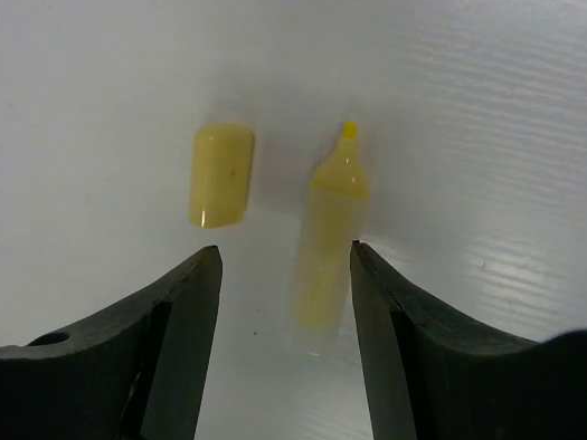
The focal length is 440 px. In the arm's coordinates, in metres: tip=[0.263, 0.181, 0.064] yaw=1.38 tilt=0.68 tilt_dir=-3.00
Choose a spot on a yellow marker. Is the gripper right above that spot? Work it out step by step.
Yellow marker: pixel (337, 203)
Where the gripper would land: (308, 226)
Offset right in the image ≈ 0.012 m
Offset up in the image ≈ 0.011 m
Image right, in the arm's axes = (cos(yaw), sin(yaw)) = (cos(1.38), sin(1.38)) = (0.190, 0.982)
Image up, in the arm's axes = (-sin(yaw), cos(yaw)) = (-0.982, 0.190)
Move = offset right × image right + offset up × image up = 0.012 × (0.190, 0.982) + 0.011 × (-0.982, 0.190) = (-0.009, 0.014) m
Target = tip + move = (0.263, 0.181) + (-0.009, 0.014) = (0.254, 0.195) m
Distance to move = √((-0.009)² + 0.014²) = 0.017 m
Lined up (within 0.02 m)? 0.017 < 0.02, so yes
